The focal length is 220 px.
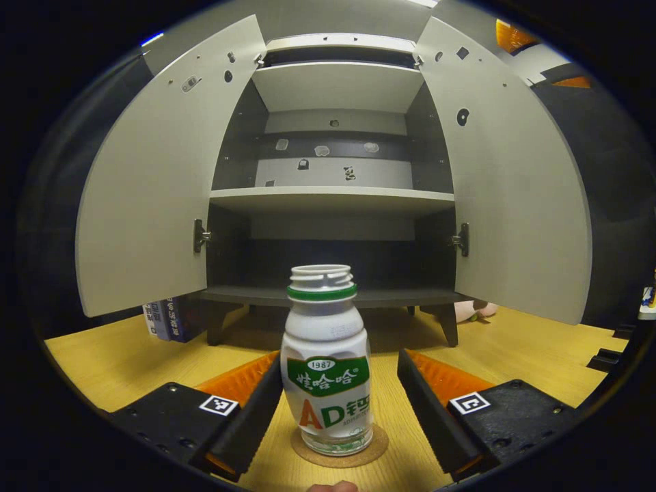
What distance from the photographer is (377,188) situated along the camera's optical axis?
0.354 m

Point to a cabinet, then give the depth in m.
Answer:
(331,198), 0.386 m

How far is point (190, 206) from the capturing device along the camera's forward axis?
1.017 feet

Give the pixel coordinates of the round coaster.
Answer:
(372, 447)

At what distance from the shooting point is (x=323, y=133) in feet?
2.043

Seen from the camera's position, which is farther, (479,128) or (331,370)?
(479,128)

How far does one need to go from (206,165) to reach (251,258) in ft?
1.095

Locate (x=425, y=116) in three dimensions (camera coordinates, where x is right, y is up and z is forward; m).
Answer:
(0.239, 0.377, 0.422)

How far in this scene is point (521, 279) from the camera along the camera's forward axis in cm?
18.7

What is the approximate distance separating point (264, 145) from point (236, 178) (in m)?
0.228

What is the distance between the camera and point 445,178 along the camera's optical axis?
0.379 m

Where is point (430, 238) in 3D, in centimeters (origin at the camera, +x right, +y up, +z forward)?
(23.9, 2.0, 47.0)

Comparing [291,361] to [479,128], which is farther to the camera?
[479,128]

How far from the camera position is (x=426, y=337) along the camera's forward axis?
1.475 ft

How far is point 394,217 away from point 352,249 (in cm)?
14.9

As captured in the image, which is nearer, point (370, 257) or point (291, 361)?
point (291, 361)

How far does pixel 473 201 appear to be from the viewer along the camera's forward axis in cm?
28.6

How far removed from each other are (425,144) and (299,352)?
57.0 centimetres

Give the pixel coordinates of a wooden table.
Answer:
[112,362]

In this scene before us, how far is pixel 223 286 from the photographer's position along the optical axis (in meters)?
0.406

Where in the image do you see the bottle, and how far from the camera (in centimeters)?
[327,362], 10.0 centimeters
